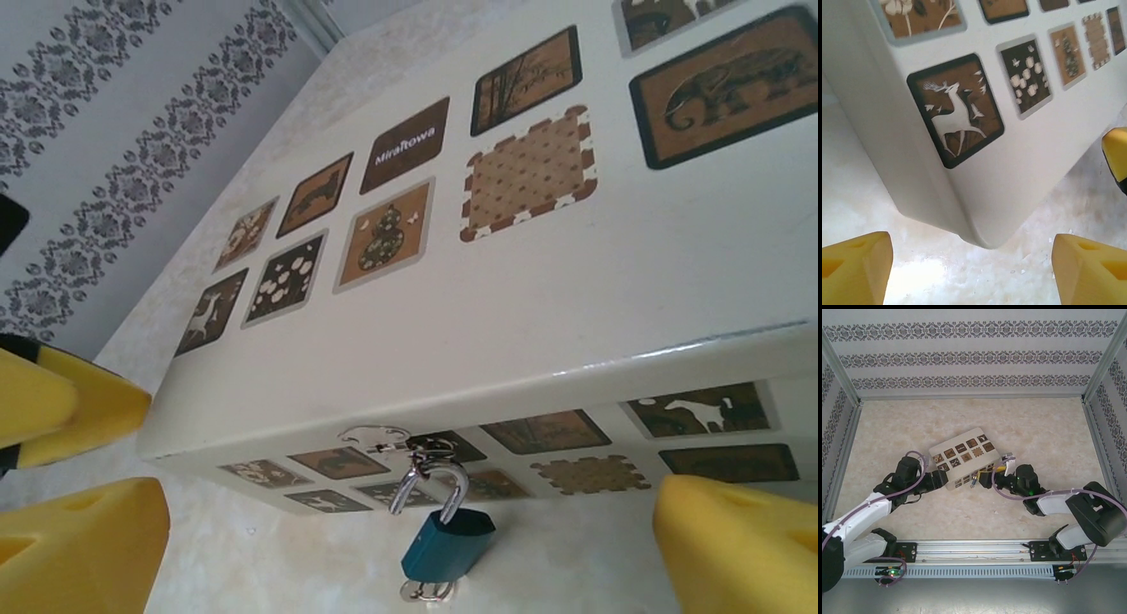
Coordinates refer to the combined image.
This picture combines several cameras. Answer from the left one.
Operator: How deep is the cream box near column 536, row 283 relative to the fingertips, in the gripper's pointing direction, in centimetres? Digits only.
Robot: 4
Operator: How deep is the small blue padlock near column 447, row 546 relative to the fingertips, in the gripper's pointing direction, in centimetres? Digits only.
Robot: 4
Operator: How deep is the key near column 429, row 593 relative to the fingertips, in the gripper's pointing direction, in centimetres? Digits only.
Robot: 5
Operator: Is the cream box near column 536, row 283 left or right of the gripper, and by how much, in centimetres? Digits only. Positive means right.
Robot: +3
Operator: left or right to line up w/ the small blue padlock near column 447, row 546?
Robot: right
